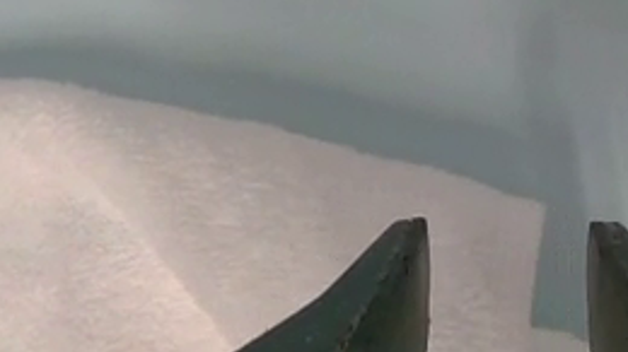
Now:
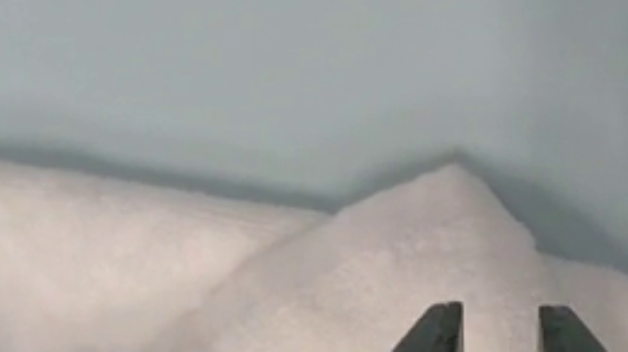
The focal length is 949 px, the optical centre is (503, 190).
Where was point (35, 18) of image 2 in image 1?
out of view
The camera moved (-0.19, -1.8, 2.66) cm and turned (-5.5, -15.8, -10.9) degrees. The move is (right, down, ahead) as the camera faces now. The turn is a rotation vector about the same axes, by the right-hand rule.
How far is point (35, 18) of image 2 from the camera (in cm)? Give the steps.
Same point in image 1: out of view, so can't triangulate
Estimated depth ≈ 28.7 cm
